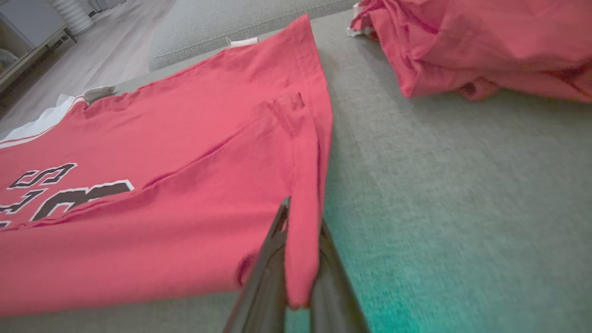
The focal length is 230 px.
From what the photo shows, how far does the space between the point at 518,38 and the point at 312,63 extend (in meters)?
0.122

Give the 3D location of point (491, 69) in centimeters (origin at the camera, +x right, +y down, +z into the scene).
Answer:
(10.5, -6.2, 11.8)

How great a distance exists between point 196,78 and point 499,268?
265 mm

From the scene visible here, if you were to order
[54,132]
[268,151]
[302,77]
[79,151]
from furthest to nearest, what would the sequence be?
[54,132], [79,151], [302,77], [268,151]

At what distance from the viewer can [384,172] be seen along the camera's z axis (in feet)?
0.420

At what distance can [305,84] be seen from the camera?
167 mm

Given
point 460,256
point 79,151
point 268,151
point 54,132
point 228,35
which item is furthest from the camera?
point 228,35

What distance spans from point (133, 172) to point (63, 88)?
2.068m

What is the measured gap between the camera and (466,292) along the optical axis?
0.308ft

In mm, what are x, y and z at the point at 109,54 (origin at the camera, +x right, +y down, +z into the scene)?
(-1378, -964, 1617)

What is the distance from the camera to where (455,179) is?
0.388ft

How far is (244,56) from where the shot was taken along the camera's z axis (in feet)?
0.670

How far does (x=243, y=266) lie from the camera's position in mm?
101

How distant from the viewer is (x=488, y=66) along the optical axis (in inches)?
4.51

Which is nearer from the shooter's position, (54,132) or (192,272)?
(192,272)

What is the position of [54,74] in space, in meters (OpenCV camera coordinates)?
(-1.934, -0.885, 1.709)

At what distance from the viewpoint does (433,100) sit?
15.0 centimetres

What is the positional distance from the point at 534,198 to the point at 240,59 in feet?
0.750

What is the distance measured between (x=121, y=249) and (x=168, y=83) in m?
0.174

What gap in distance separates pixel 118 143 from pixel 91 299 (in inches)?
5.16

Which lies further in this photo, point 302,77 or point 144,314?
point 302,77

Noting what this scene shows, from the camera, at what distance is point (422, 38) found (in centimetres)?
12.6

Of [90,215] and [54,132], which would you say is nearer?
[90,215]
